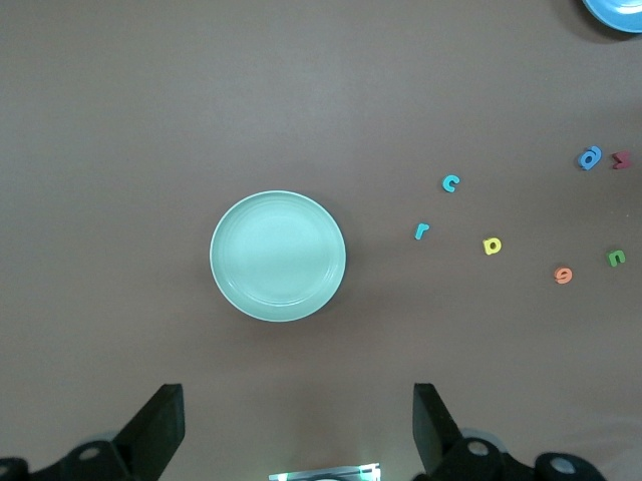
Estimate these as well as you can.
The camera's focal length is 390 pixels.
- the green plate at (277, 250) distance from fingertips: 43 cm
